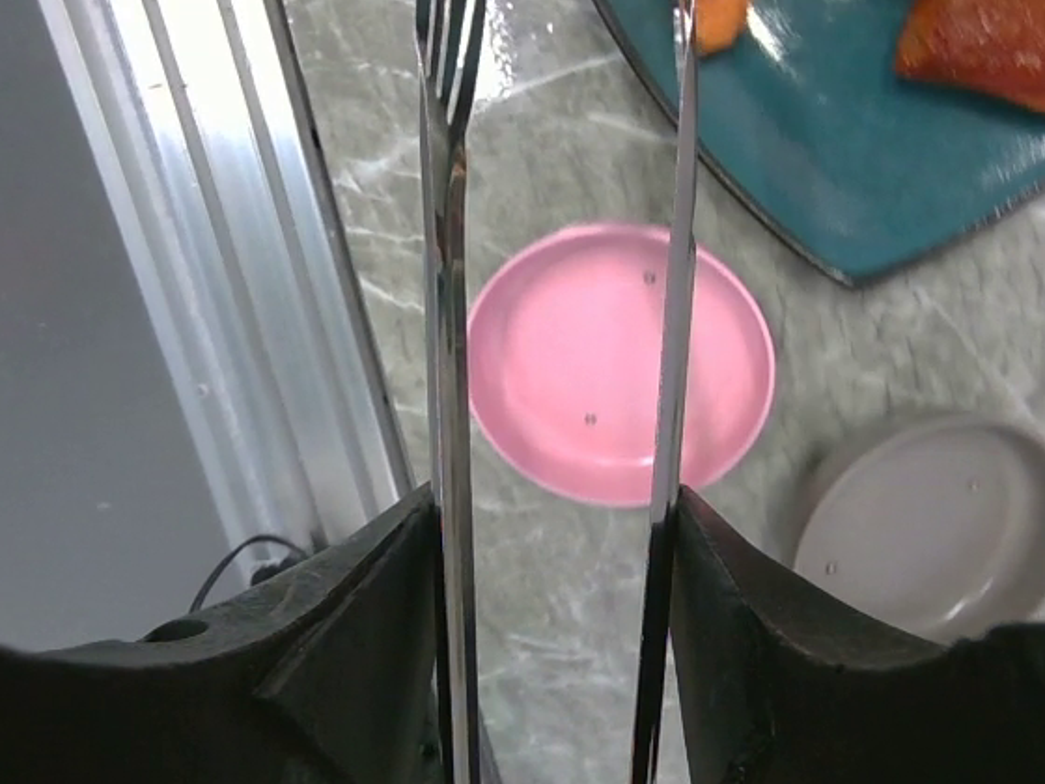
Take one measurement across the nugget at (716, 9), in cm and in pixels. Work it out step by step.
Real size: about 1.6 cm
Endpoints: (695, 9), (747, 9)
Size in pixels = 747 - 695 = 52 px
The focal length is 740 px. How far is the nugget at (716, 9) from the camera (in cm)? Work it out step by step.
Depth = focal length * real size / size in pixels = 740 * 1.6 / 52 = 22.8 cm
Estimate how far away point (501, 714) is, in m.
0.357
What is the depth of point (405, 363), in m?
0.306
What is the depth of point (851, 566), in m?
0.296
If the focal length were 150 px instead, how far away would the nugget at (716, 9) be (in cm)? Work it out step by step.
Depth = focal length * real size / size in pixels = 150 * 1.6 / 52 = 4.6 cm
